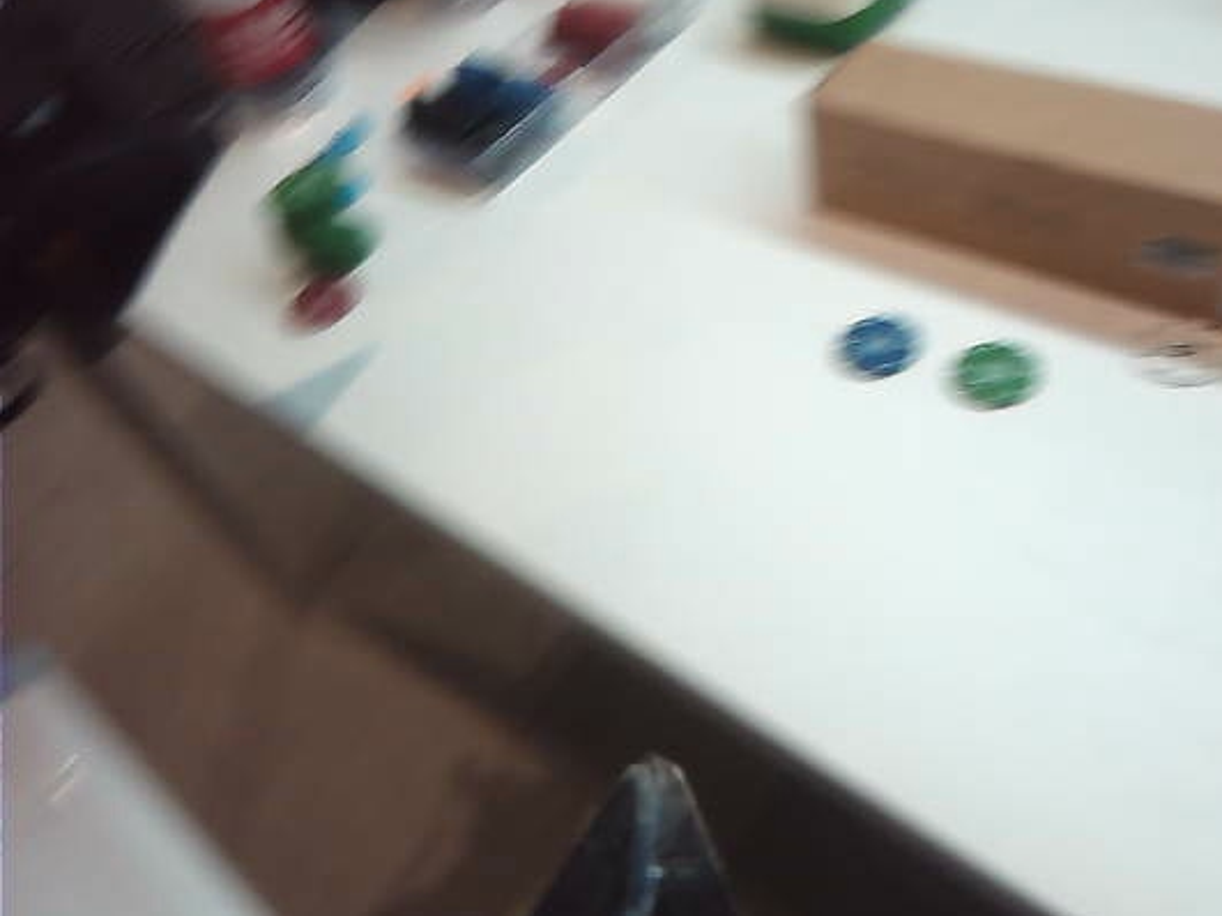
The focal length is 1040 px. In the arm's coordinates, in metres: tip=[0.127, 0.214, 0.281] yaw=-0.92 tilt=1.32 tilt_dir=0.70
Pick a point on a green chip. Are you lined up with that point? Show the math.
Green chip: at (999, 376)
Spot straight below the gripper: below the image
Offset right in the image ≈ 0.071 m
Offset up in the image ≈ 0.286 m
Image right, in the arm's axes = (cos(yaw), sin(yaw)) = (cos(-0.92), sin(-0.92)) = (0.606, -0.796)
Image up, in the arm's axes = (-sin(yaw), cos(yaw)) = (0.796, 0.606)
Move = offset right × image right + offset up × image up = 0.071 × (0.606, -0.796) + 0.286 × (0.796, 0.606) = (0.271, 0.117) m
Goal = tip + move = (0.127, 0.214) + (0.271, 0.117) = (0.398, 0.331) m
Length of the move = √(0.271² + 0.117²) = 0.295 m
Lined up (within 0.02 m)? 0.295 ≥ 0.02, so no
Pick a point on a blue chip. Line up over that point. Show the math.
Blue chip: at (882, 344)
Spot straight below the gripper: below the image
Offset right in the image ≈ 0.020 m
Offset up in the image ≈ 0.314 m
Image right, in the arm's axes = (cos(yaw), sin(yaw)) = (cos(-0.92), sin(-0.92)) = (0.606, -0.796)
Image up, in the arm's axes = (-sin(yaw), cos(yaw)) = (0.796, 0.606)
Move = offset right × image right + offset up × image up = 0.020 × (0.606, -0.796) + 0.314 × (0.796, 0.606) = (0.262, 0.174) m
Goal = tip + move = (0.127, 0.214) + (0.262, 0.174) = (0.389, 0.388) m
Length of the move = √(0.262² + 0.174²) = 0.315 m
Lined up already (within 0.02 m)? 0.315 ≥ 0.02, so no
